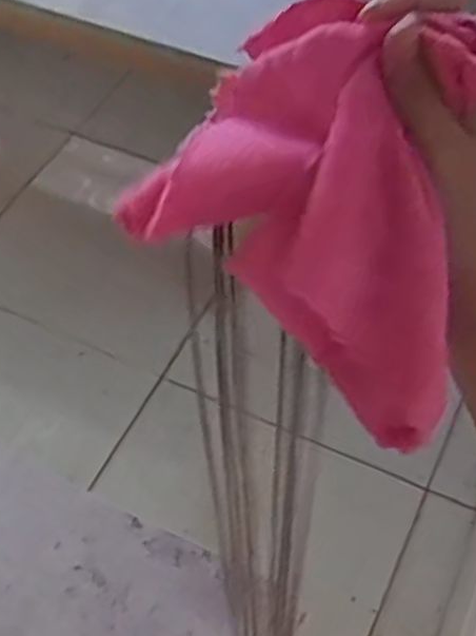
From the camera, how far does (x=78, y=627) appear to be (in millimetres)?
488

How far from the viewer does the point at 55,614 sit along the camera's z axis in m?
0.491

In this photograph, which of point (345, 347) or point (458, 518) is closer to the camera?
point (345, 347)

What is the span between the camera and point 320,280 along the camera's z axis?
335mm

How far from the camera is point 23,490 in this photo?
0.548 m

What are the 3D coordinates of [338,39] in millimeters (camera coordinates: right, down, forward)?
(39, -108, 330)

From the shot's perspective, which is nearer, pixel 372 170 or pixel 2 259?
pixel 372 170

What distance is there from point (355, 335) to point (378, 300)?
0.057ft

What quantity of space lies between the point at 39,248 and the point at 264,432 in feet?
3.052

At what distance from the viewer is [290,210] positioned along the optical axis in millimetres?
327

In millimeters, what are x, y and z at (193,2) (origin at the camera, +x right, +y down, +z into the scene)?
(-51, -348, 929)

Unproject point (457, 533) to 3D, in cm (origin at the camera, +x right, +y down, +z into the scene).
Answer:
(26.6, 26.1, 98.0)

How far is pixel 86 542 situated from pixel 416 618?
0.590 meters

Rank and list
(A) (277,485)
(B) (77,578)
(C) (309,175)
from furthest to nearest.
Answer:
1. (B) (77,578)
2. (A) (277,485)
3. (C) (309,175)

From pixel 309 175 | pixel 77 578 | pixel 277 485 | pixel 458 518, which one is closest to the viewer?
pixel 309 175

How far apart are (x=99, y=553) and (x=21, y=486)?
0.076 m

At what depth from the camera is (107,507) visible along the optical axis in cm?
53.8

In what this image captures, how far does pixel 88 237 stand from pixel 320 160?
3.060ft

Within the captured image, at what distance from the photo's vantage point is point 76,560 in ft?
1.692

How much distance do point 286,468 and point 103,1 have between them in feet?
2.412

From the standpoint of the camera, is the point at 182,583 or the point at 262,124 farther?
the point at 182,583

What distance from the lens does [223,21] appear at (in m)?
0.941

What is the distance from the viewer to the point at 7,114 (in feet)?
5.394
